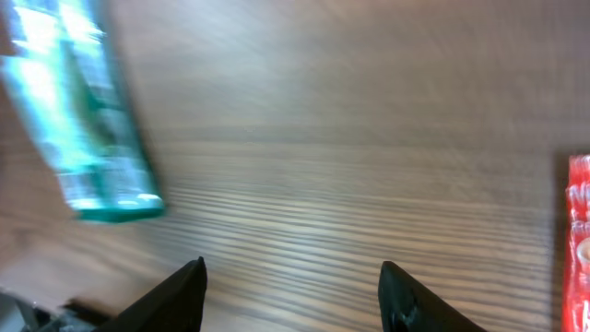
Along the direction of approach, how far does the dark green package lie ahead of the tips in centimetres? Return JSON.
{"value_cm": 20.3}
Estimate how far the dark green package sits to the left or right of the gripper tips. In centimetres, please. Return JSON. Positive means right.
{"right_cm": -21.0}
